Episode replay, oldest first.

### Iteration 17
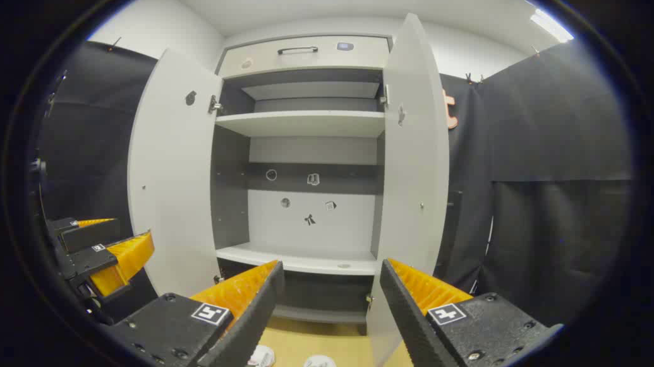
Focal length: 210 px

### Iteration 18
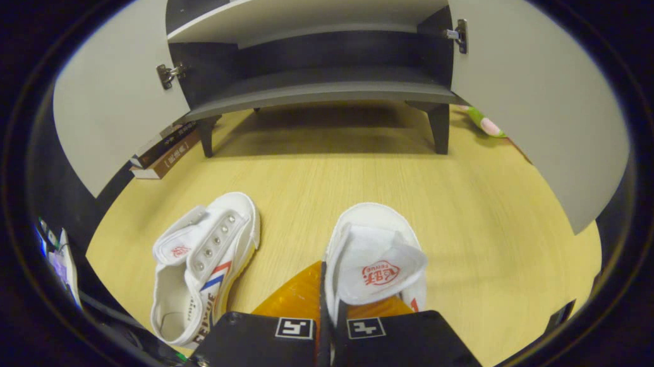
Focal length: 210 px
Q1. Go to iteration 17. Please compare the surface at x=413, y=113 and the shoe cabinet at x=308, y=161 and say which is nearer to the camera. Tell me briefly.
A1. The surface at x=413, y=113 is closer.

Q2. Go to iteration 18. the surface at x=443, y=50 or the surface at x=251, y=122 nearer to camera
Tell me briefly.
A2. Going with the surface at x=443, y=50.

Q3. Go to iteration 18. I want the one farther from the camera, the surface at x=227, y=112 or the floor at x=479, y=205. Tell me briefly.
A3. The surface at x=227, y=112 lies farther out.

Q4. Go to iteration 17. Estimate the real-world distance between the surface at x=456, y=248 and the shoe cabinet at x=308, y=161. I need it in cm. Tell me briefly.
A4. The distance is about 96.1 cm.

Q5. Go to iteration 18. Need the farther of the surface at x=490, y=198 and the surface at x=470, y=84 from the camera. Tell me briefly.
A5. The surface at x=490, y=198, I'd say.

